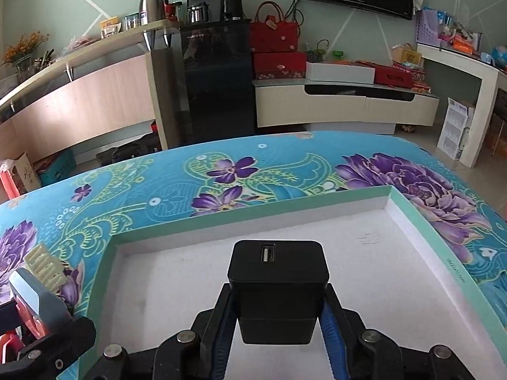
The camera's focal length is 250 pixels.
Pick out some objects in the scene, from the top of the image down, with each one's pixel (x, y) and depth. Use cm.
red handbag: [272, 35], 107.8 cm
red box: [289, 64], 119.4 cm
white shallow box: [330, 72], 117.1 cm
red box: [384, 74], 125.1 cm
red box: [417, 75], 133.3 cm
white TV cabinet: [376, 108], 130.5 cm

